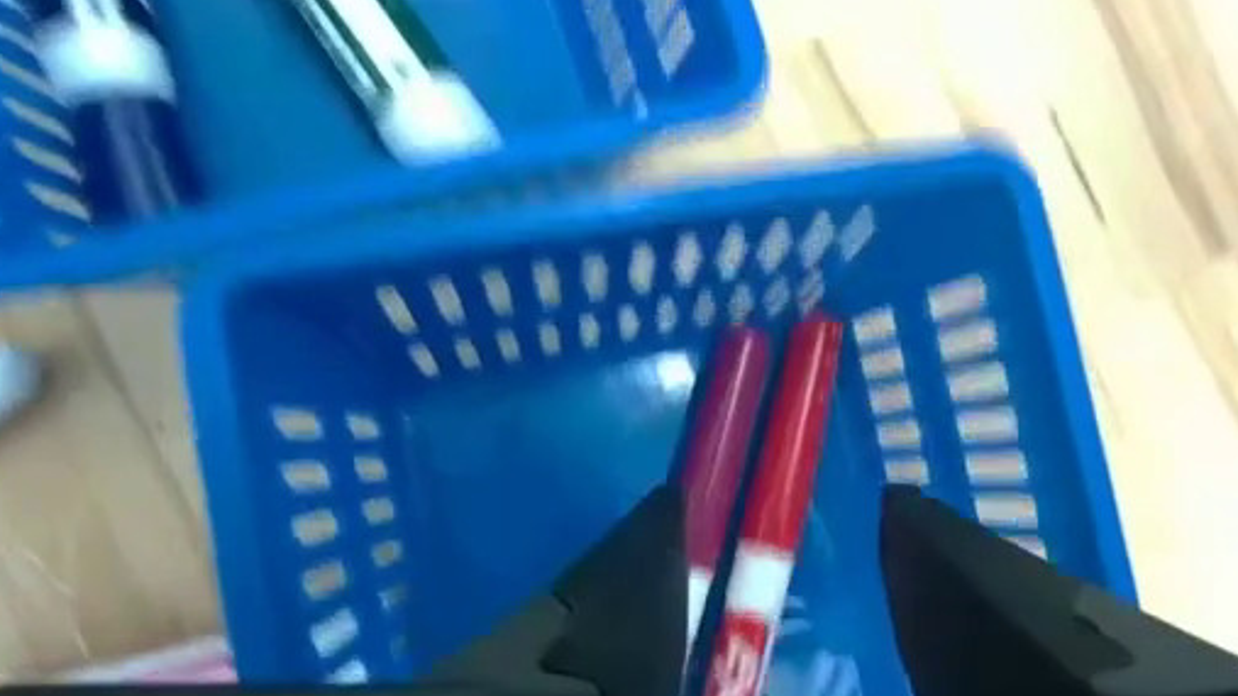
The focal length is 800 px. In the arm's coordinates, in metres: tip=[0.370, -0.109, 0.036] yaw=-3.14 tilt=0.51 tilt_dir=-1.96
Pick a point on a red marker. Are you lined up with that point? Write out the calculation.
Red marker: pixel (763, 518)
Spot straight below the gripper: (723, 500)
Offset right in the image ≈ 0.007 m
Offset up in the image ≈ -0.003 m
Image right, in the arm's axes = (cos(yaw), sin(yaw)) = (cos(-3.14), sin(-3.14)) = (-1.000, -0.002)
Image up, in the arm's axes = (-sin(yaw), cos(yaw)) = (0.002, -1.000)
Move = offset right × image right + offset up × image up = 0.007 × (-1.000, -0.002) + (-0.003) × (0.002, -1.000) = (-0.007, 0.003) m
Goal = tip + move = (0.370, -0.109) + (-0.007, 0.003) = (0.363, -0.106) m
Length of the move = √((-0.007)² + 0.003²) = 0.008 m
Lined up (within 0.02 m)? 0.008 < 0.02, so yes
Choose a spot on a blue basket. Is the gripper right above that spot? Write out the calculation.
Blue basket: pixel (997, 299)
Spot straight below the gripper: (723, 500)
Offset right in the image ≈ 0.033 m
Offset up in the image ≈ 0.032 m
Image right, in the arm's axes = (cos(yaw), sin(yaw)) = (cos(-3.14), sin(-3.14)) = (-1.000, -0.002)
Image up, in the arm's axes = (-sin(yaw), cos(yaw)) = (0.002, -1.000)
Move = offset right × image right + offset up × image up = 0.033 × (-1.000, -0.002) + 0.032 × (0.002, -1.000) = (-0.033, -0.032) m
Goal = tip + move = (0.370, -0.109) + (-0.033, -0.032) = (0.337, -0.141) m
Length of the move = √((-0.033)² + (-0.032)²) = 0.046 m
Lined up (within 0.02 m)? 0.046 ≥ 0.02, so no
